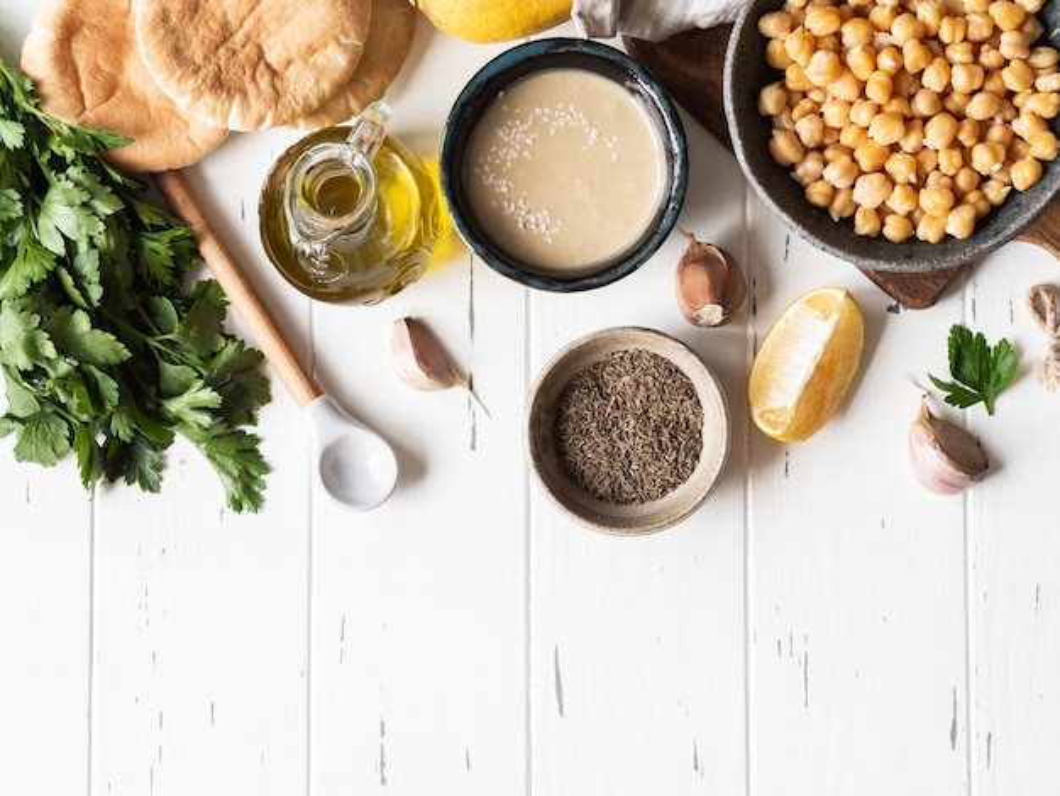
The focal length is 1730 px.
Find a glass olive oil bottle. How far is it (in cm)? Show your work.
Position in the image: (349, 212)
Edge pixels: (331, 300), (376, 102)
Apparent size = √((376 − 331)² + (300 − 102)²) = 203 px
Physical size ≈ 7.5 cm
Distance from the camera = focal length × physical size / apparent size = 1730 × 7.5 / 203 = 63.9 cm
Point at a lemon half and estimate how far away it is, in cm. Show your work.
Position in the image: (806, 364)
Edge pixels: (771, 436), (844, 288)
Apparent size = √((844 − 771)² + (436 − 288)²) = 165 px
Physical size ≈ 6.3 cm
Distance from the camera = focal length × physical size / apparent size = 1730 × 6.3 / 165 = 66.1 cm
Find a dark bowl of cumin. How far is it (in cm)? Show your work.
Position in the image: (627, 431)
Edge pixels: (596, 332), (657, 530)
Apparent size = √((657 − 596)² + (530 − 332)²) = 207 px
Physical size ≈ 8.0 cm
Distance from the camera = focal length × physical size / apparent size = 1730 × 8.0 / 207 = 66.9 cm
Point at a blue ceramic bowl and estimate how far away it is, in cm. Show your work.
Position in the image: (522, 70)
Edge pixels: (542, 39), (586, 287)
Apparent size = √((586 − 542)² + (287 − 39)²) = 252 px
Physical size ≈ 9.4 cm
Distance from the camera = focal length × physical size / apparent size = 1730 × 9.4 / 252 = 64.5 cm
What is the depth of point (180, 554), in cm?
69.6
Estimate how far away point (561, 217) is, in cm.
65.4
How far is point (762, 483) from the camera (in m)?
0.681
